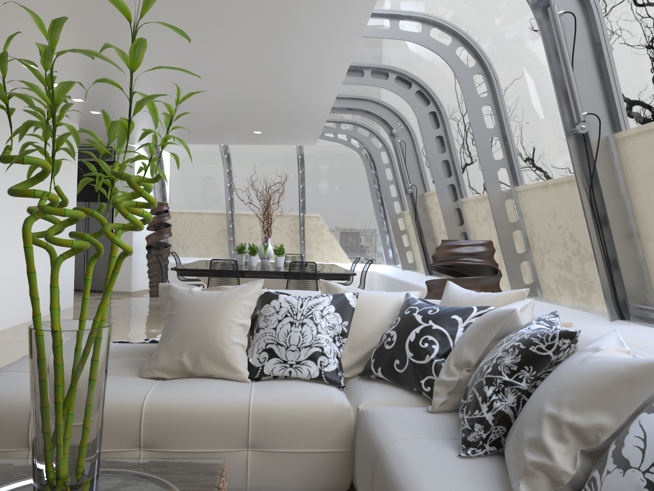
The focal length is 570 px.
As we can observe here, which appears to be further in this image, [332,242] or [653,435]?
[332,242]

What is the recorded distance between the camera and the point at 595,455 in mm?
1457

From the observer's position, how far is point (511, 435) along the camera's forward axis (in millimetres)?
1783

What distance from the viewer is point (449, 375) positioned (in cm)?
236

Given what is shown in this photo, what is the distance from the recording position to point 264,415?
2477 mm

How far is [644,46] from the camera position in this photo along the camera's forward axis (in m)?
3.22

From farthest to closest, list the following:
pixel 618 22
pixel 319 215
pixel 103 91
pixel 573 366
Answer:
pixel 319 215
pixel 103 91
pixel 618 22
pixel 573 366

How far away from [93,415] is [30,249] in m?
0.46

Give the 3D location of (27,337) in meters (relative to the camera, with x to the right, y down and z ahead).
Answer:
(-3.33, 1.02, 6.28)

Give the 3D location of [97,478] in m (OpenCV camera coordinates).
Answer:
(-0.61, 0.62, 1.50)

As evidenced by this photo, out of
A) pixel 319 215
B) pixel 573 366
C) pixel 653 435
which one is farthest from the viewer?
pixel 319 215

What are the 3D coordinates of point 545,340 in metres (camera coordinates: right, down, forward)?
(0.71, 0.31, 1.86)

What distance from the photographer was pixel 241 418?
2.47 metres

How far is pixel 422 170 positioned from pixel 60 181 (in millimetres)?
5319

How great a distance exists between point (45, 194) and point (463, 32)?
4.57m

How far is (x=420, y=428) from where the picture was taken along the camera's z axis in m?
2.16

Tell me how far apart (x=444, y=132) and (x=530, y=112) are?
2082 mm

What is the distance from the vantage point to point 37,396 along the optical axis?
1.41 metres

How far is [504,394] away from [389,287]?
7772 mm

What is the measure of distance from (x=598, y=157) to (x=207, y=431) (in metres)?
2.87

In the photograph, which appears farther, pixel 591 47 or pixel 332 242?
pixel 332 242

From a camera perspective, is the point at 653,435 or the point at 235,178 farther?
the point at 235,178

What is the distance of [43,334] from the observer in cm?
140
